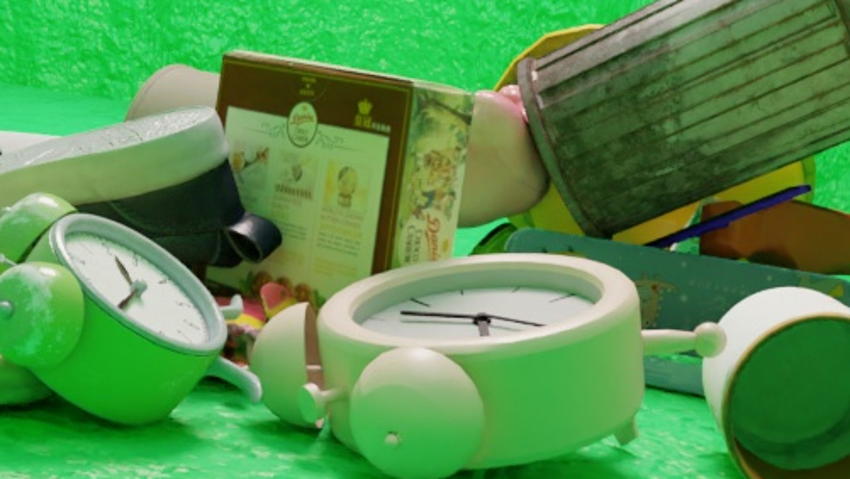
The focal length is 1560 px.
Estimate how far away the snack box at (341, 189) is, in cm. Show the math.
Edges: (214, 108), (472, 106)
Physical size ≈ 12.5 cm
Size in pixels = √((472 - 214)² + (108 - 106)²) = 258 px
Distance from the camera = focal length · physical size / size in pixels = 1560 · 12.5 / 258 = 75.6 cm
